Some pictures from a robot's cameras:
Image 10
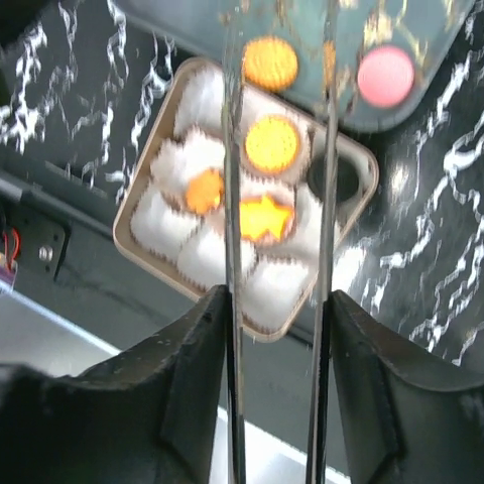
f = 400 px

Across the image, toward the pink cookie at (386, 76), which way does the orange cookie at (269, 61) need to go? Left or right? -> Right
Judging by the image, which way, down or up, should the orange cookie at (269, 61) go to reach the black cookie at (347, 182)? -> Down
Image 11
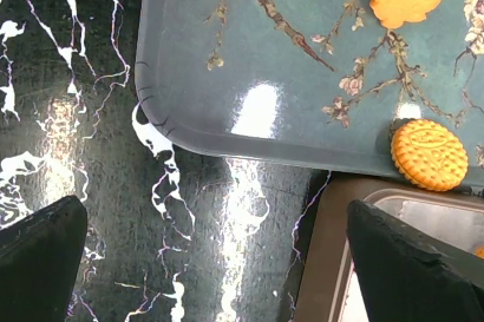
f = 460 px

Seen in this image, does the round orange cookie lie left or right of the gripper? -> Right
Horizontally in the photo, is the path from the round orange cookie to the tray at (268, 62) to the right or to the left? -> Left
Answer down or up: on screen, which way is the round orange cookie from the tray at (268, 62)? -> Down
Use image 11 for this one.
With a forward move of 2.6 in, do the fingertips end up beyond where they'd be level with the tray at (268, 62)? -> No
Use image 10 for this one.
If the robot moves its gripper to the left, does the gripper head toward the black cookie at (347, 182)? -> No
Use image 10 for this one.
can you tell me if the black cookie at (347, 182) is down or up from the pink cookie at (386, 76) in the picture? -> Down
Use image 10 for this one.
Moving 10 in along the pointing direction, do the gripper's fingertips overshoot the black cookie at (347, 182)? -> Yes
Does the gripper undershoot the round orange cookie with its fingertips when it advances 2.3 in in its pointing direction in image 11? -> Yes
